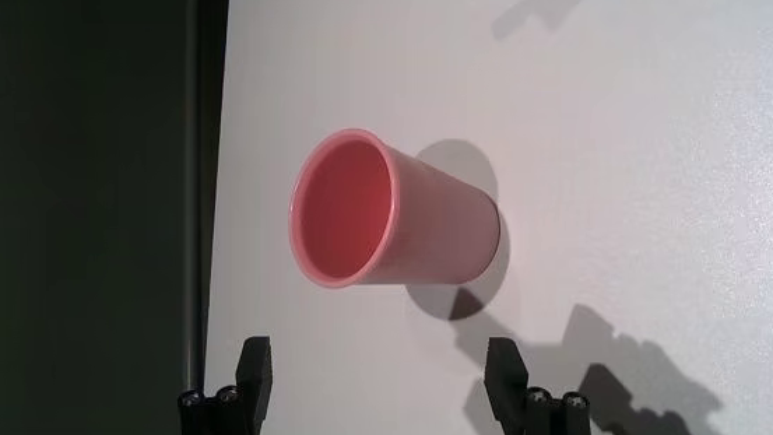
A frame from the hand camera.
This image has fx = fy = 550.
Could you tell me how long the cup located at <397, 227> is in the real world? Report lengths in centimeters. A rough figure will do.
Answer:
It measures roughly 10 cm.
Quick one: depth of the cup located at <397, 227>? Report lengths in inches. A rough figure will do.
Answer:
Roughly 8 in from the viewpoint.
